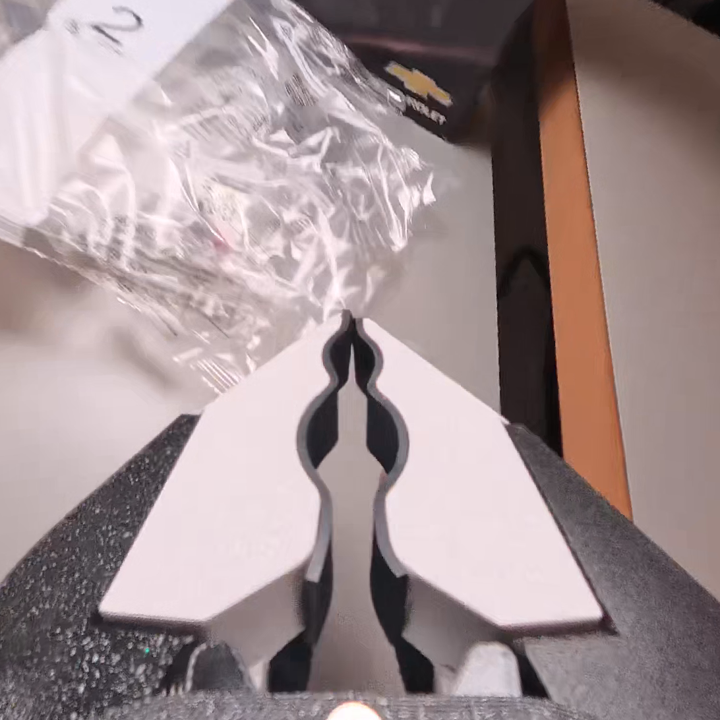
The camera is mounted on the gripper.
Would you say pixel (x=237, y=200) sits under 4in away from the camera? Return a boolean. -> False
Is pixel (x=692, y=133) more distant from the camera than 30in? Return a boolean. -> False
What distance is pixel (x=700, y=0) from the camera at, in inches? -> 62.6in
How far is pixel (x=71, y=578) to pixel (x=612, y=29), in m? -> 0.398m
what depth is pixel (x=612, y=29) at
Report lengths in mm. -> 329mm
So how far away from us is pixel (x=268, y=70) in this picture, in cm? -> 24.0cm
